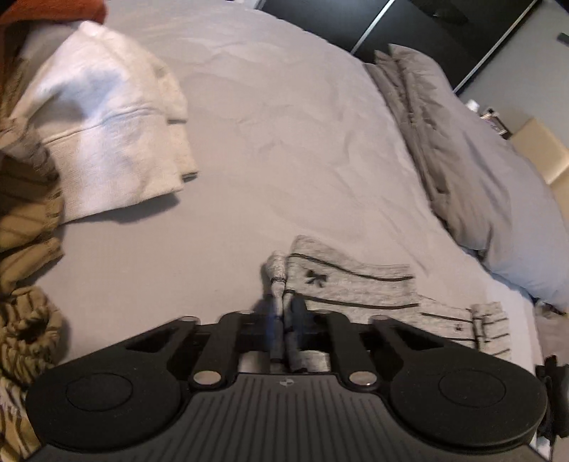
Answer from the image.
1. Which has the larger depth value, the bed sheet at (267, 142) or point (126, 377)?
The bed sheet at (267, 142).
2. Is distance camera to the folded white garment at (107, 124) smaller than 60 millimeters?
No.
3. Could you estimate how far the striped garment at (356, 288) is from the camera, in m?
0.196 meters.
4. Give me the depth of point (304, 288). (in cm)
17.1 centimeters.
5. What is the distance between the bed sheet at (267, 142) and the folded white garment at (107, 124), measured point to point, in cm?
17.8 centimeters.
